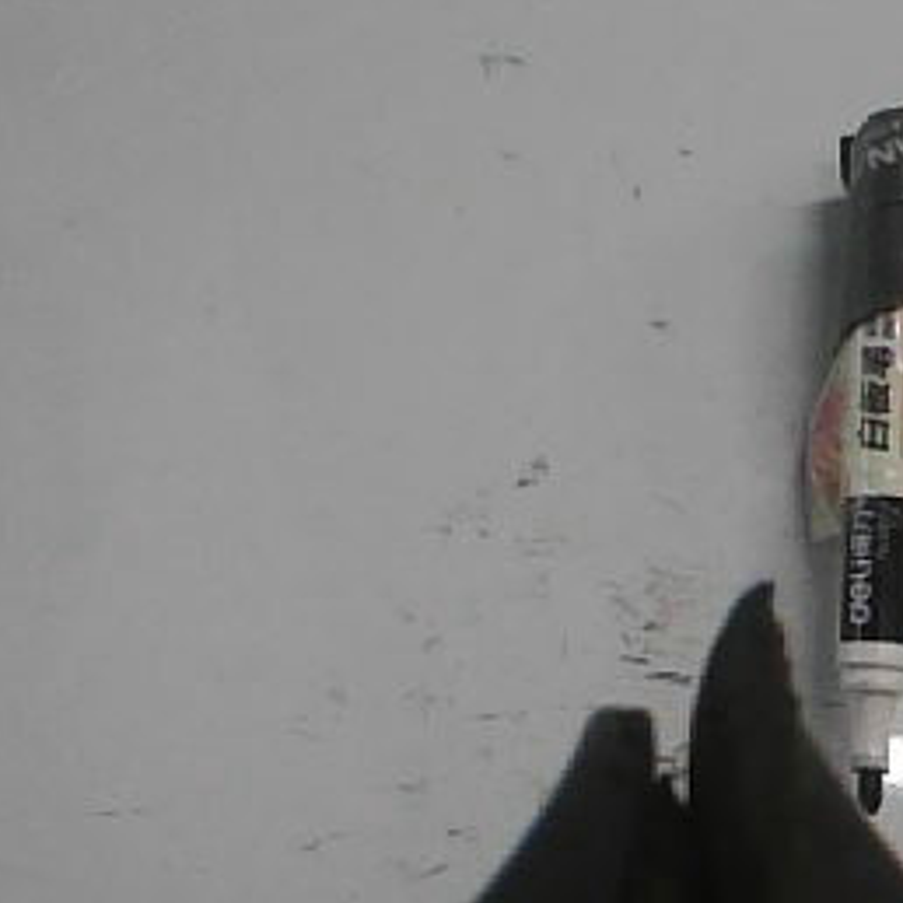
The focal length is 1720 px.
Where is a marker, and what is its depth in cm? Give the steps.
Position in the image: (883, 435)
Edge pixels: (882, 113), (882, 785)
Apparent span = 785 − 113 = 672 px
Real span ≈ 13.1 cm
Depth = focal length × real span ÷ apparent span = 1720 × 13.1 ÷ 672 = 33.5 cm
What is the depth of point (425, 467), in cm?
35.1
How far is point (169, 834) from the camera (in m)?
0.33
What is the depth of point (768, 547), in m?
0.35
